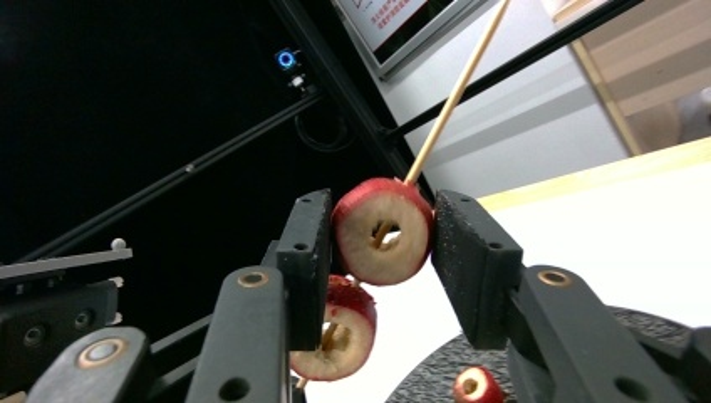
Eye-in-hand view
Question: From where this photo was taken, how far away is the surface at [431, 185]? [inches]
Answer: 73

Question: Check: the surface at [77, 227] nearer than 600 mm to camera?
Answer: No

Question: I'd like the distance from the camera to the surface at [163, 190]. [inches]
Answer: 46

